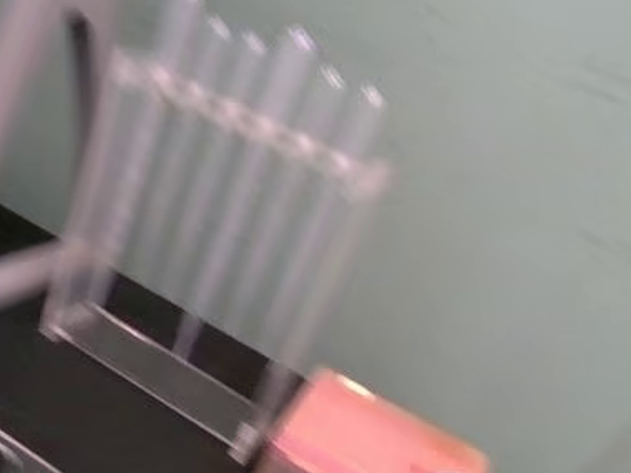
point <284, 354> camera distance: 39.0 cm
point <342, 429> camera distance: 35.9 cm
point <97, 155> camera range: 37.7 cm
